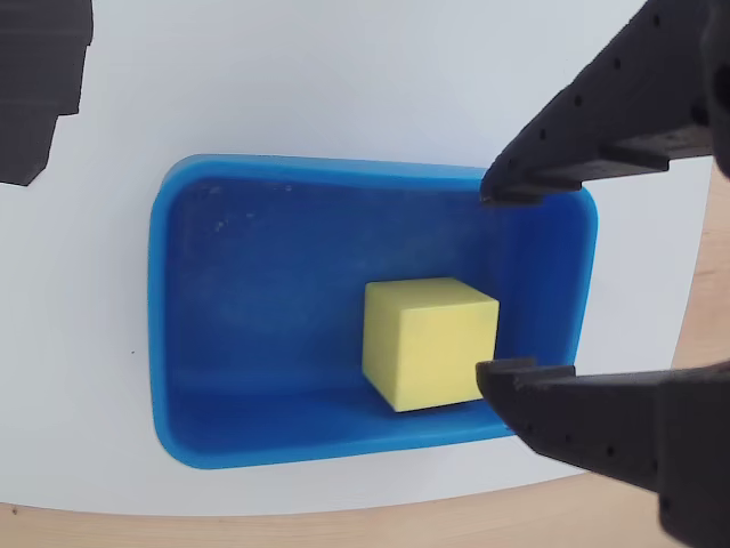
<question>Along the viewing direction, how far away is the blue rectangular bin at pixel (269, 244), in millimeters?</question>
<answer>Somewhere near 248 mm.</answer>
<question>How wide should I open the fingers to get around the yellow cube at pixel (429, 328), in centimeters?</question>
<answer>The yellow cube at pixel (429, 328): about 5 cm.</answer>
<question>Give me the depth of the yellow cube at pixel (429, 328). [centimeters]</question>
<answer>About 24 cm.</answer>
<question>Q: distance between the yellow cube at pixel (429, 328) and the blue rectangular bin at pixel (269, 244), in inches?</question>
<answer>Looks like 2 in.</answer>
